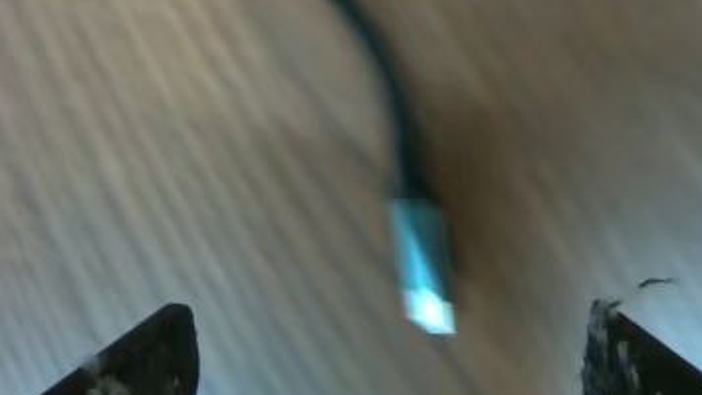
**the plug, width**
0.4 inches

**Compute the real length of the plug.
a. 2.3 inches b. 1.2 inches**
b

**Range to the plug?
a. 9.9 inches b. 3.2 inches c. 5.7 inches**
c

